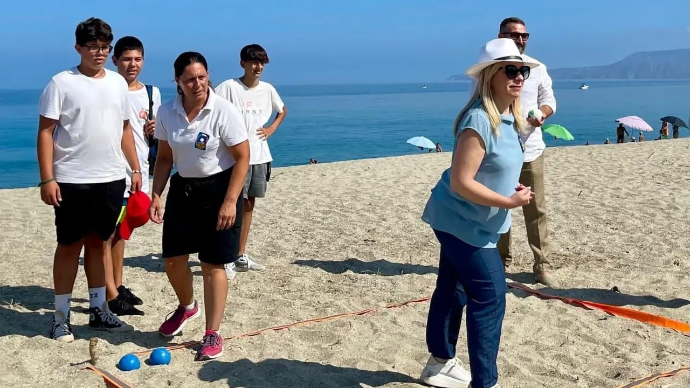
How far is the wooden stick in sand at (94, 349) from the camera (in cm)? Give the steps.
Opposite edges: (93, 337), (93, 365)
True size ≈ 16.1 cm
Size in the image = 365 − 337 = 28 px
Focal length ≈ 700 px
Distance = focal length × true size ÷ size in the image = 700 × 16.1 ÷ 28 = 402.5 cm
